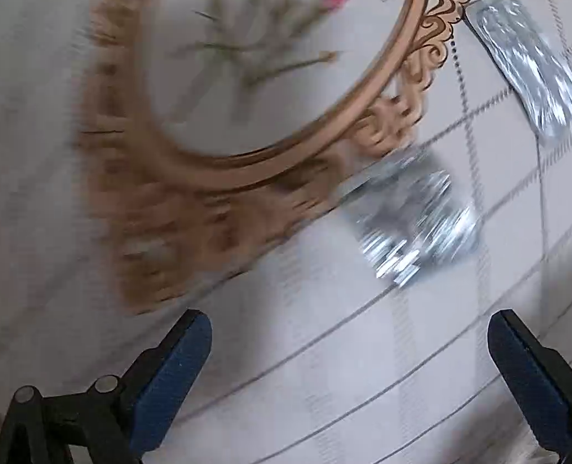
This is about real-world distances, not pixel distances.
spatial distance the spot at (562, 11) to the spot at (347, 440) = 0.40 metres.
the spot at (125, 31) distance from lens = 0.17 metres.
lens-to-spot at (512, 164) distance = 0.19 metres.
3D dist the spot at (125, 31) to the spot at (222, 281) = 0.17 metres.
depth at the spot at (222, 137) = 0.18 metres.
estimated depth of the spot at (222, 281) = 0.19 metres.
the spot at (347, 440) depth value = 0.20 metres.
straight-line distance the spot at (501, 71) to the spot at (512, 164) = 0.07 metres.
